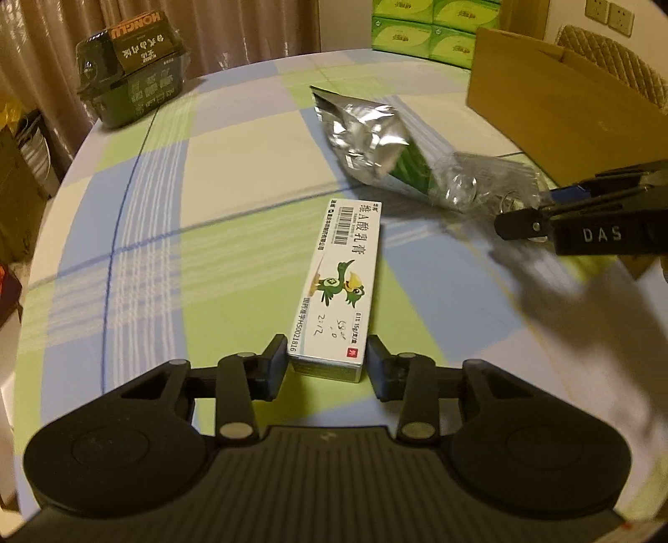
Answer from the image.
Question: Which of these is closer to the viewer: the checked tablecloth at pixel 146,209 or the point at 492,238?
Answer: point at 492,238

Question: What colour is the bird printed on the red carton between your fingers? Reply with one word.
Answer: Green, though the carton is white.

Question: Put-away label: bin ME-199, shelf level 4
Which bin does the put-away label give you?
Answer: Bin ME-199

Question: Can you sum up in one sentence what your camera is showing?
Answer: A black gripper is around a small white carton on a plaid-covered table, with a silver foil packet, another black gripper, a cardboard box and a dark packaged container around it.

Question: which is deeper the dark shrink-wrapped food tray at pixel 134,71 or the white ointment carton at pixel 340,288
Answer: dark shrink-wrapped food tray

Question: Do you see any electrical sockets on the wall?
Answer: Yes, there are sockets on the wall at the upper right.

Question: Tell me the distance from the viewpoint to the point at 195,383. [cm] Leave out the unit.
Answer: 9.1

